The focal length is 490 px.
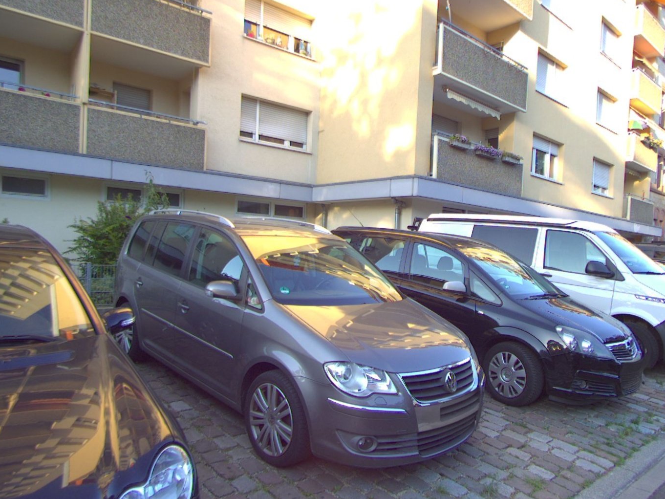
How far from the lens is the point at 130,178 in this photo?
11.2 m

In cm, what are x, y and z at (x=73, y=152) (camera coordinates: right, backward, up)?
(-557, -1047, 200)

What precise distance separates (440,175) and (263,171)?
5.06 meters

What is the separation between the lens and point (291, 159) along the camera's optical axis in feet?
48.0

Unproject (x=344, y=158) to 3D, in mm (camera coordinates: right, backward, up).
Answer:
(362, -14278, 2568)

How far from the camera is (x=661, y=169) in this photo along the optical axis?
26.4 m

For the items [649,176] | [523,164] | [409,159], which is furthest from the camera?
[649,176]

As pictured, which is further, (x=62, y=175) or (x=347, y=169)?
(x=347, y=169)

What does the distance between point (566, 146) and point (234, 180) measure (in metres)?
12.4

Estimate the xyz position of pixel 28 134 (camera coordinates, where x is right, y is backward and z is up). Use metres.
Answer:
(-6.37, -10.23, 2.31)

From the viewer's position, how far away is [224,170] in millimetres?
13339

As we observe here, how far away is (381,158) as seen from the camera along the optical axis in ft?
43.2

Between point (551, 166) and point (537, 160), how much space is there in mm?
1340

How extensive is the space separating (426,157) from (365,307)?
31.2ft

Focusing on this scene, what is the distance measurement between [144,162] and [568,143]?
14.8 meters

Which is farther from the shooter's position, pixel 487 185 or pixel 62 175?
pixel 487 185

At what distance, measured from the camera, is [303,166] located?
14888 mm

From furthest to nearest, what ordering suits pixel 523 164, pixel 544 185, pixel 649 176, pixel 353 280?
pixel 649 176, pixel 544 185, pixel 523 164, pixel 353 280

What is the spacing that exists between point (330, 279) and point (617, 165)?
2149 cm

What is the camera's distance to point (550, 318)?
4.65 m

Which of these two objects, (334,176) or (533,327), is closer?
(533,327)

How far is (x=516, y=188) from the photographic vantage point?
14948mm

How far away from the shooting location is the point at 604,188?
68.9ft
